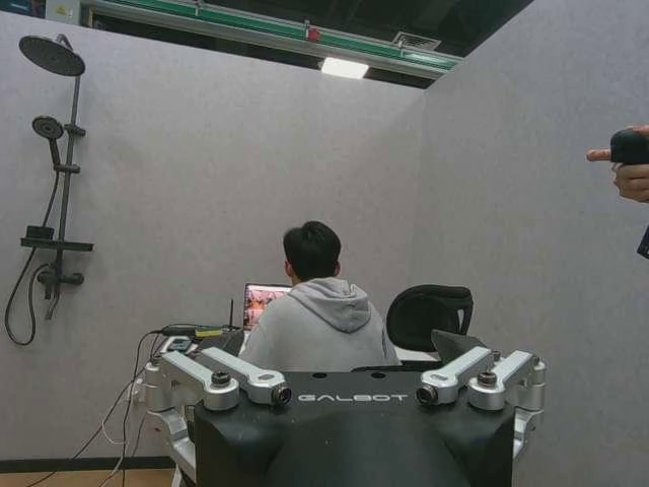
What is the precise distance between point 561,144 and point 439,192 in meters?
0.776

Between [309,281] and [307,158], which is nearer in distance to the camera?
[309,281]

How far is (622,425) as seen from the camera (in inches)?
40.61

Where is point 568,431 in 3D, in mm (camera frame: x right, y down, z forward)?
(740, 554, 1179)

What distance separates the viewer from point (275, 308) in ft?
3.764

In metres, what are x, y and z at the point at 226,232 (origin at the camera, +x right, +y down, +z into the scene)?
(-0.497, -0.071, 2.106)

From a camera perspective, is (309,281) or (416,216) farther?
(416,216)

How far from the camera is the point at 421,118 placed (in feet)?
7.603

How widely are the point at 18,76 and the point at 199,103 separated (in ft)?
2.770

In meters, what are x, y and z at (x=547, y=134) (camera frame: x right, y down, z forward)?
(0.782, -0.387, 1.366)

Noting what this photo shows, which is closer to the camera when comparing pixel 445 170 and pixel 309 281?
pixel 309 281

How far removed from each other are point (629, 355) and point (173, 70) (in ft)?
7.271

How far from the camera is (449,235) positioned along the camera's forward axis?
1.919 meters

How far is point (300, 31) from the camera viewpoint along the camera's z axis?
12.484 ft

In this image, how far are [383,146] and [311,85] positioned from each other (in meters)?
0.524

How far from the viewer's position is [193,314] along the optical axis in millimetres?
2073

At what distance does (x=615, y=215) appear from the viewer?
1100 mm

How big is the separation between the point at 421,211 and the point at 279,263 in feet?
2.760

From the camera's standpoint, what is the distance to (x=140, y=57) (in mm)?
2016

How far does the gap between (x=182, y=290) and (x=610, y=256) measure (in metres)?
1.817

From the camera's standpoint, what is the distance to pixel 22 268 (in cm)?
191.1
